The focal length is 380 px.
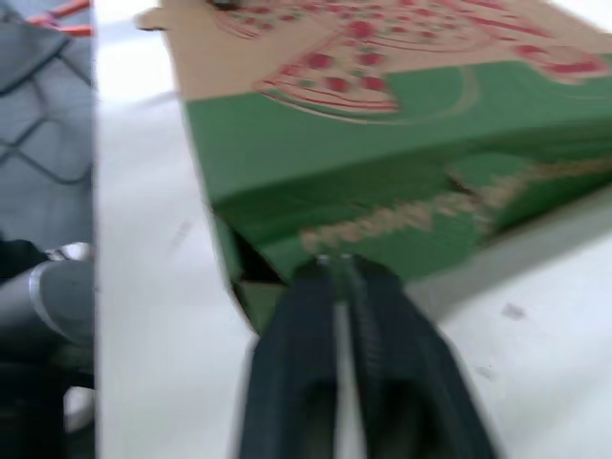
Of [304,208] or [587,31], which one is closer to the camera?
[304,208]

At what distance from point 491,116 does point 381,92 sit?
1.44 inches

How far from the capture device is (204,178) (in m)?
0.101

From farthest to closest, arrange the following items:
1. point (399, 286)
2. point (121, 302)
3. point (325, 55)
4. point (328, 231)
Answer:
point (121, 302), point (325, 55), point (328, 231), point (399, 286)

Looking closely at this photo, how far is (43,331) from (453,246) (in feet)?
1.026

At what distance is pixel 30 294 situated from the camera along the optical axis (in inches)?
11.60

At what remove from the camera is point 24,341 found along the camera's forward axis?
290mm

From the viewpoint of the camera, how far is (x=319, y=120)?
4.52 inches

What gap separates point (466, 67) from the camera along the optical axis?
0.453 ft

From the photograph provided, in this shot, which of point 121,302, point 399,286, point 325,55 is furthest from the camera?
point 121,302

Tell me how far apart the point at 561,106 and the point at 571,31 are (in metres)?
0.062

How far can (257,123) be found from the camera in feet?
0.373

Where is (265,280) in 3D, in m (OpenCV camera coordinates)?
(-0.012, 0.014, 0.106)

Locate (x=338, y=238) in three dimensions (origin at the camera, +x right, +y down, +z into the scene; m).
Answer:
(0.009, 0.002, 0.108)

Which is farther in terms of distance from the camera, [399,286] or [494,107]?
[494,107]

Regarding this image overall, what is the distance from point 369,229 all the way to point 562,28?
0.450 ft

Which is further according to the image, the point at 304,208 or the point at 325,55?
the point at 325,55

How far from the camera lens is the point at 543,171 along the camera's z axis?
0.136 metres

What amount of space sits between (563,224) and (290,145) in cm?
13.9

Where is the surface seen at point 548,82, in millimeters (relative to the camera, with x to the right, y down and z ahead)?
(88, -54, 135)

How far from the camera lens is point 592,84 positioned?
136mm

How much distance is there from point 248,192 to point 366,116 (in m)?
0.046

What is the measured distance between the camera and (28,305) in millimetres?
293
